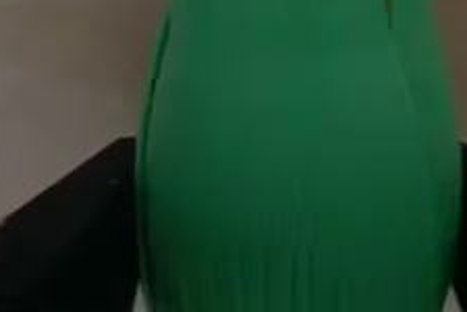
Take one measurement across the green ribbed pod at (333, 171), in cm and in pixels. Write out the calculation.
Real size: about 4.5 cm
Opposite edges: (135, 171), (461, 171)
Size in the image = 461 - 135 = 326 px
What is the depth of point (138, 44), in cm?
11.8
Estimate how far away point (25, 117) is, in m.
0.123
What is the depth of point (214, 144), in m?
0.085
